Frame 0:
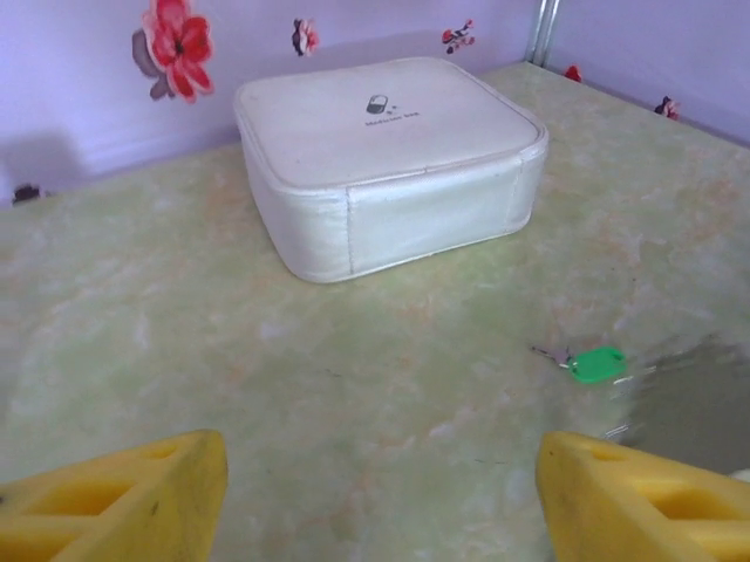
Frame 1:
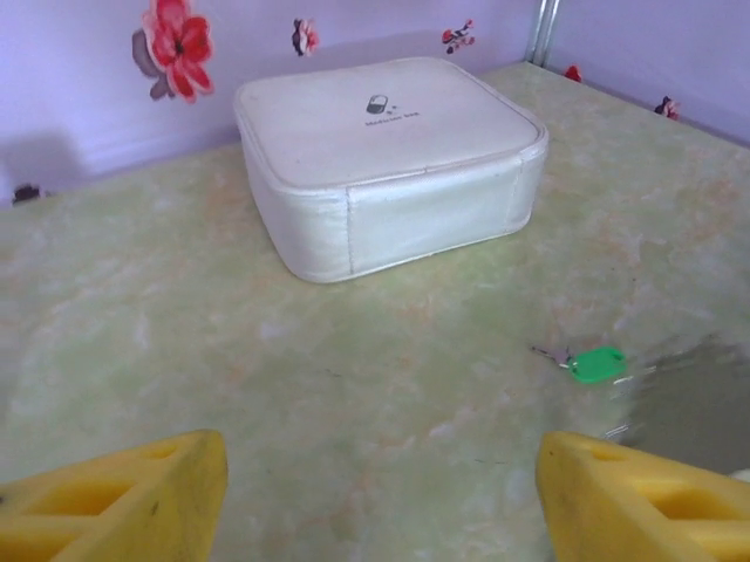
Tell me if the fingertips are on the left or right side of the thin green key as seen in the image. left
